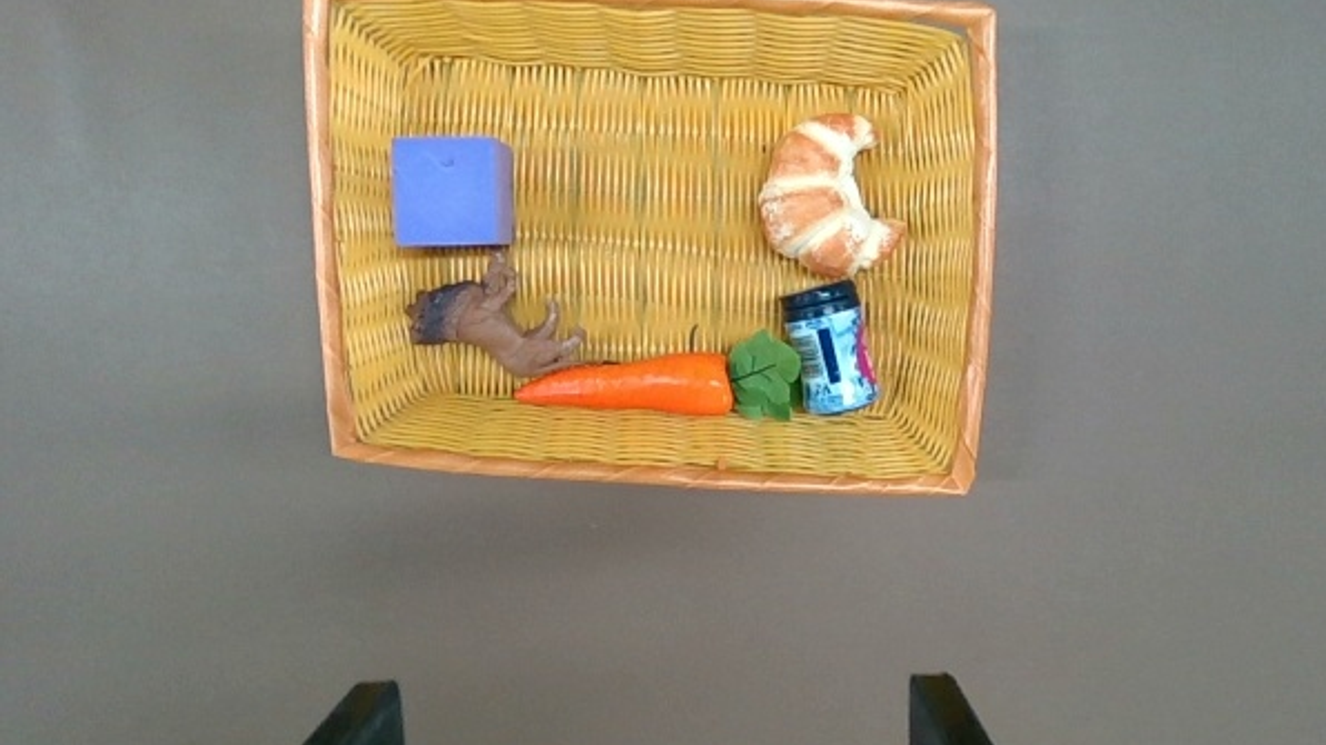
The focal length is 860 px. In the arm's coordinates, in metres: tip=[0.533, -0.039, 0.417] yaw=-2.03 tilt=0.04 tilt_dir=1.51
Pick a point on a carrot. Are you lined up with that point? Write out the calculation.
Carrot: pixel (684, 383)
Going straight down, the gripper lands at: (719, 392)
Gap right in the picture: about -0.021 m
Gap up in the picture: about 0.005 m
Picture right, in the arm's axes = (cos(yaw), sin(yaw)) = (cos(-2.03), sin(-2.03)) = (-0.443, -0.896)
Picture up, in the arm's axes = (-sin(yaw), cos(yaw)) = (0.896, -0.443)
Move = gap right * picture right + gap up * picture up = -0.021 * (-0.443, -0.896) + 0.005 * (0.896, -0.443) = (0.014, 0.017) m
Target = tip + move = (0.533, -0.039) + (0.014, 0.017) = (0.547, -0.022) m
Distance to move = sqrt(0.014^2 + 0.017^2) = 0.022 m
Lined up (within 0.02 m)? 0.022 >= 0.02, so no
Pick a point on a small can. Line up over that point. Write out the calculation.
Small can: pixel (824, 316)
Going straight down, the gripper lands at: (719, 392)
Gap right in the picture: about 0.065 m
Gap up in the picture: about 0.048 m
Picture right, in the arm's axes = (cos(yaw), sin(yaw)) = (cos(-2.03), sin(-2.03)) = (-0.443, -0.896)
Picture up, in the arm's axes = (-sin(yaw), cos(yaw)) = (0.896, -0.443)
Move = gap right * picture right + gap up * picture up = 0.065 * (-0.443, -0.896) + 0.048 * (0.896, -0.443) = (0.014, -0.080) m
Target = tip + move = (0.533, -0.039) + (0.014, -0.080) = (0.547, -0.119) m
Distance to move = sqrt(0.014^2 + (-0.080)^2) = 0.081 m
Lined up already (within 0.02 m)? 0.081 >= 0.02, so no
